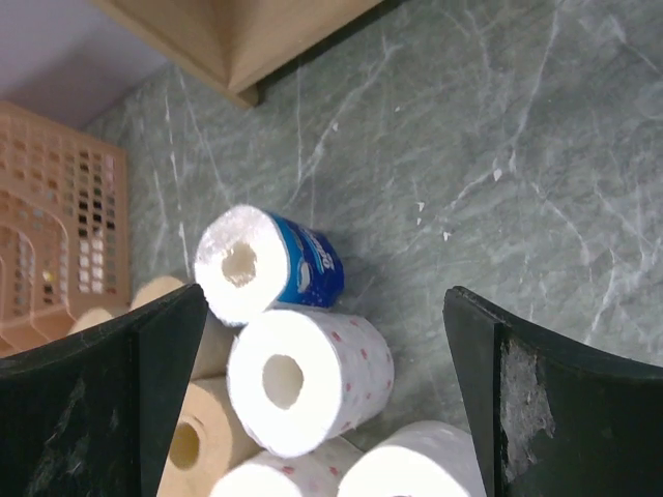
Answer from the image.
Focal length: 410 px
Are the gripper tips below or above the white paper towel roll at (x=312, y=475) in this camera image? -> The gripper tips appear above the white paper towel roll at (x=312, y=475) in the camera image.
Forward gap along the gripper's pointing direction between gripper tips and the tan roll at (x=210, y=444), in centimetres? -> About 0.7 cm, forward only.
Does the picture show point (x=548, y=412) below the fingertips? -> Yes.
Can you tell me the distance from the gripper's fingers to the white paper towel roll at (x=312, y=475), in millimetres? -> Estimated at 230 mm.
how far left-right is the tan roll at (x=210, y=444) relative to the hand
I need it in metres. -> 0.108 m to the left to line up with the tan roll at (x=210, y=444).
